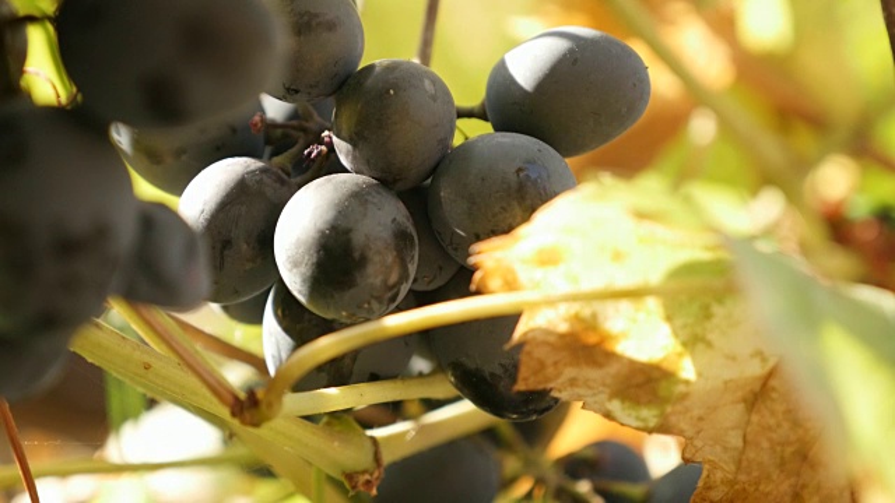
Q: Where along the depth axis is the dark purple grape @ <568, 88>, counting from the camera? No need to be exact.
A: Approximately 8 in.
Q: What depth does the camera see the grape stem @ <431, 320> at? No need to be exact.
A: Approximately 7 in.
